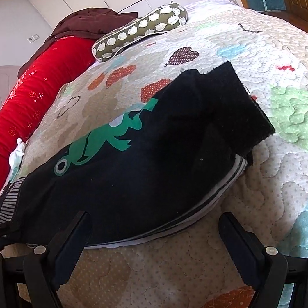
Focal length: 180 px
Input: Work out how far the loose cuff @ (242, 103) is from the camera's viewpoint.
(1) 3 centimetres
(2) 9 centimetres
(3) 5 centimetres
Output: 2
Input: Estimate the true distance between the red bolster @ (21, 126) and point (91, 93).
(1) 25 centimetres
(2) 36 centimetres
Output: 2
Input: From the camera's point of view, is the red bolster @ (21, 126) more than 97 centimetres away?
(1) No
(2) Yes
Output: 1
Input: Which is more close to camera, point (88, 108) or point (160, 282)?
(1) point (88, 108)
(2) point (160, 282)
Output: 2
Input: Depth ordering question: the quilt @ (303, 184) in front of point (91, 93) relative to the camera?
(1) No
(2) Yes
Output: 2
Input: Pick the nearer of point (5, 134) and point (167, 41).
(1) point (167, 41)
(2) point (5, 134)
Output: 1
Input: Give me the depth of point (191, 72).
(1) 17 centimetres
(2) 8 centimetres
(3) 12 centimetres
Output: 3
